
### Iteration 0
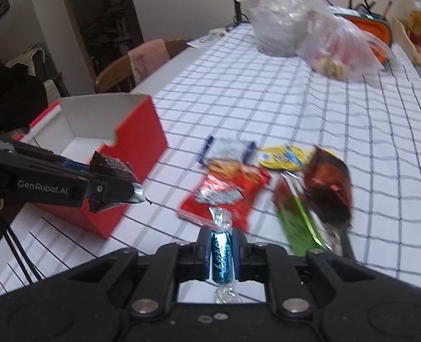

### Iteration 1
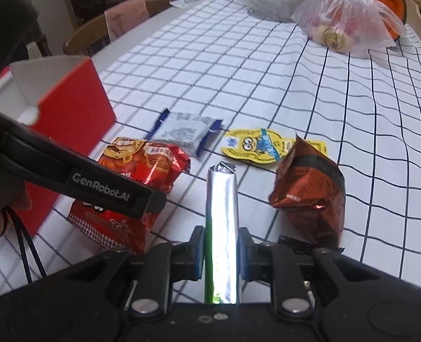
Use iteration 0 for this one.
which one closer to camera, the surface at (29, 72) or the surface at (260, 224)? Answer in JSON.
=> {"value": "surface at (260, 224)"}
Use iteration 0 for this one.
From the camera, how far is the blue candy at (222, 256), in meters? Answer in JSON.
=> {"value_m": 0.110}
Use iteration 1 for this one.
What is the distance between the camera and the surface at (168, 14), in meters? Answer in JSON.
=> {"value_m": 0.650}
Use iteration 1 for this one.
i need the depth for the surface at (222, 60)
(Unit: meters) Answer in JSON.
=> {"value_m": 0.422}
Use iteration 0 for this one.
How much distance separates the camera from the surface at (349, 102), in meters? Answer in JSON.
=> {"value_m": 0.459}
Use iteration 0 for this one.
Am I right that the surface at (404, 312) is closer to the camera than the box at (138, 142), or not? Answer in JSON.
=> {"value": true}
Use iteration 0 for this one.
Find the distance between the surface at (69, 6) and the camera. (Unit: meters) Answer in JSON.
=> {"value_m": 1.590}
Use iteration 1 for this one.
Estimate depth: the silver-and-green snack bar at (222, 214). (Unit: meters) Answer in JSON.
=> {"value_m": 0.130}
